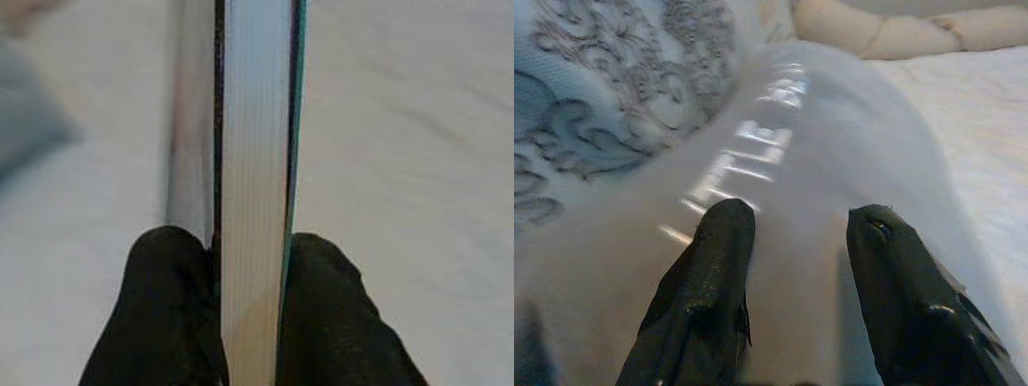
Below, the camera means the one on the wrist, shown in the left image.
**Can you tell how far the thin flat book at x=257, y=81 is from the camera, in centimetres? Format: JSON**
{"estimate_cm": 7.1}

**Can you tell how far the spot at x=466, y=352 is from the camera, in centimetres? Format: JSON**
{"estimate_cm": 35.6}

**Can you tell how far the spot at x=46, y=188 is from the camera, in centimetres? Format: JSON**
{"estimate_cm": 40.8}

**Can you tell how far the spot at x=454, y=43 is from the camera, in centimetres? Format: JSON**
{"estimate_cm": 81.8}

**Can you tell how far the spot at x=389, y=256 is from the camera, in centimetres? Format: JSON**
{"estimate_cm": 41.8}

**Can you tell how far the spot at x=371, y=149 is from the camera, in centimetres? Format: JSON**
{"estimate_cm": 53.8}

